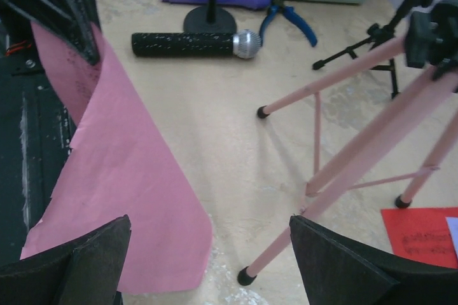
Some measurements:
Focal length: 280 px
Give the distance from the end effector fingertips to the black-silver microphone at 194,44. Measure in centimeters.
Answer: 42.4 centimeters
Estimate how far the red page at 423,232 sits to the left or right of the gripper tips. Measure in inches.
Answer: right 12.4 inches
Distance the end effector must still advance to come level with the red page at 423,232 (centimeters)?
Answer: 13.6 centimeters
